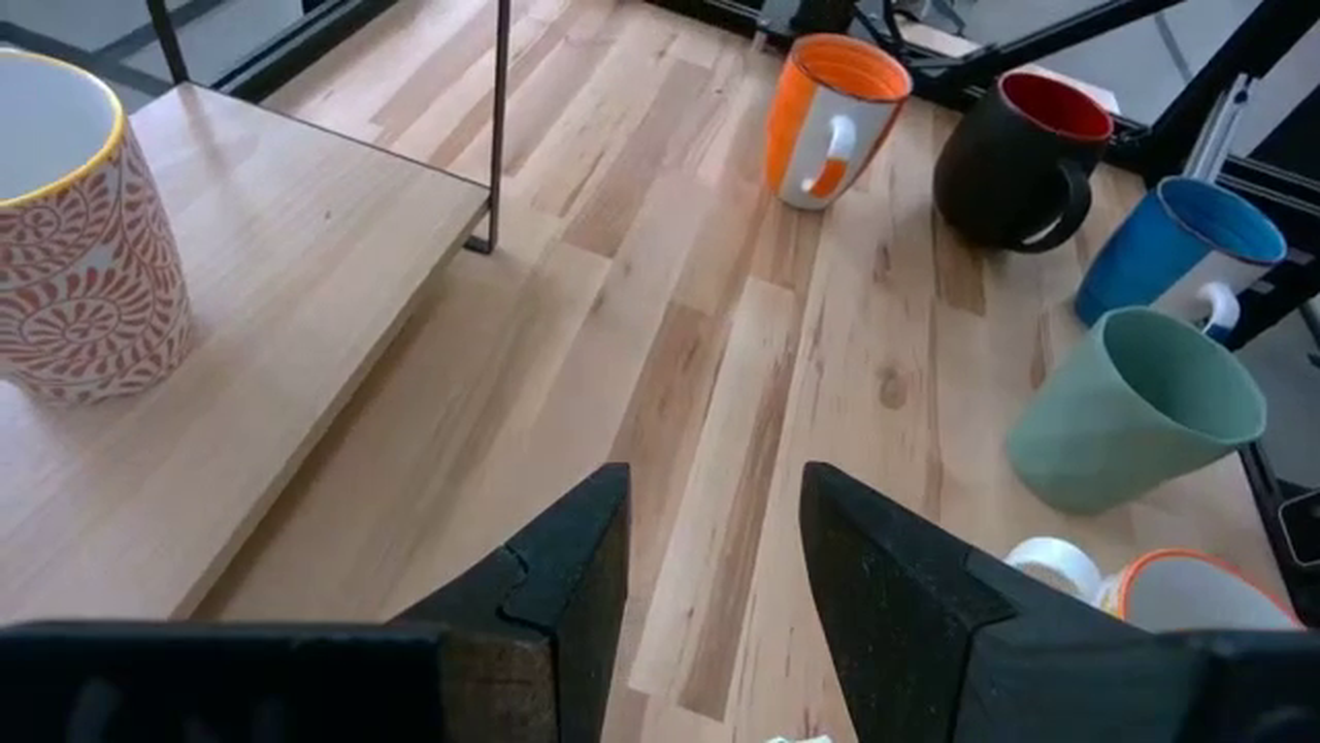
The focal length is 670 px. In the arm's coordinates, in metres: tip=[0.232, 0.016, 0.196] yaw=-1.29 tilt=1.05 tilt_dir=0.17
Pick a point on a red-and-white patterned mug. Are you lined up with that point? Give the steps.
Red-and-white patterned mug: pixel (93, 296)
Spot straight below the gripper: below the picture
Error right in the picture ≈ -0.189 m
Error up in the picture ≈ 0.109 m
Picture right, in the arm's axes = (cos(yaw), sin(yaw)) = (cos(-1.29), sin(-1.29)) = (0.277, -0.961)
Picture up, in the arm's axes = (-sin(yaw), cos(yaw)) = (0.961, 0.277)
Move = error right × picture right + error up × picture up = -0.189 × (0.277, -0.961) + 0.109 × (0.961, 0.277) = (0.052, 0.212) m
Goal = tip + move = (0.232, 0.016) + (0.052, 0.212) = (0.284, 0.228) m
Distance to move = √(0.052² + 0.212²) = 0.218 m
Lined up (within 0.02 m)? 0.218 ≥ 0.02, so no
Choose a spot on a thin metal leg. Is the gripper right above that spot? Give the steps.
Thin metal leg: pixel (502, 44)
Spot straight below the gripper: below the picture
Error right in the picture ≈ -0.077 m
Error up in the picture ≈ 0.263 m
Picture right, in the arm's axes = (cos(yaw), sin(yaw)) = (cos(-1.29), sin(-1.29)) = (0.277, -0.961)
Picture up, in the arm's axes = (-sin(yaw), cos(yaw)) = (0.961, 0.277)
Move = error right × picture right + error up × picture up = -0.077 × (0.277, -0.961) + 0.263 × (0.961, 0.277) = (0.231, 0.147) m
Goal = tip + move = (0.232, 0.016) + (0.231, 0.147) = (0.463, 0.163) m
Distance to move = √(0.231² + 0.147²) = 0.274 m
Lined up (within 0.02 m)? 0.274 ≥ 0.02, so no
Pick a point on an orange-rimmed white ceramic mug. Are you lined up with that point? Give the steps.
Orange-rimmed white ceramic mug: pixel (809, 172)
Spot straight below the gripper: below the picture
Error right in the picture ≈ 0.123 m
Error up in the picture ≈ 0.357 m
Picture right, in the arm's axes = (cos(yaw), sin(yaw)) = (cos(-1.29), sin(-1.29)) = (0.277, -0.961)
Picture up, in the arm's axes = (-sin(yaw), cos(yaw)) = (0.961, 0.277)
Move = error right × picture right + error up × picture up = 0.123 × (0.277, -0.961) + 0.357 × (0.961, 0.277) = (0.377, -0.019) m
Goal = tip + move = (0.232, 0.016) + (0.377, -0.019) = (0.609, -0.003) m
Distance to move = √(0.377² + (-0.019)²) = 0.377 m
Lined up (within 0.02 m)? 0.377 ≥ 0.02, so no
